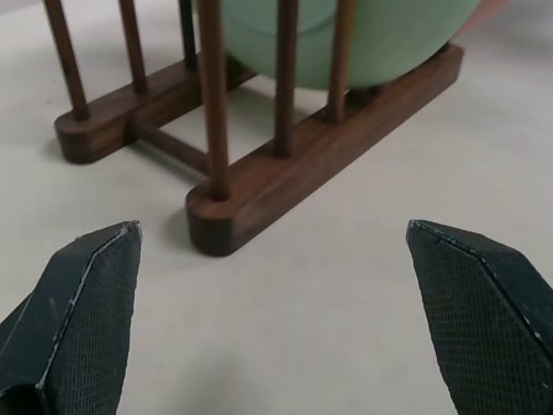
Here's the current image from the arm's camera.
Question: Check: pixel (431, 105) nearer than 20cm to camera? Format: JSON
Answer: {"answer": false}

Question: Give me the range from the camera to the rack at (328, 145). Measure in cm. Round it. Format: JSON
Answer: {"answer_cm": 23}

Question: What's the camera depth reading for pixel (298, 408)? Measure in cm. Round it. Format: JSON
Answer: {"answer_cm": 14}

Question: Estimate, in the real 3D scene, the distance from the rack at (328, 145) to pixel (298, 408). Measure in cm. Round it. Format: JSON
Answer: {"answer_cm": 12}

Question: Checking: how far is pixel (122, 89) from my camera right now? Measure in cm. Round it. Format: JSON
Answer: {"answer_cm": 27}

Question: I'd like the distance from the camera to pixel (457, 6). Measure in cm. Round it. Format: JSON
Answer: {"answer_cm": 20}

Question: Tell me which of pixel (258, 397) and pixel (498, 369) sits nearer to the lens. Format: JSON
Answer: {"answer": "pixel (498, 369)"}

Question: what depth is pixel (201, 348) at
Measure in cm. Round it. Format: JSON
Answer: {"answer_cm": 15}

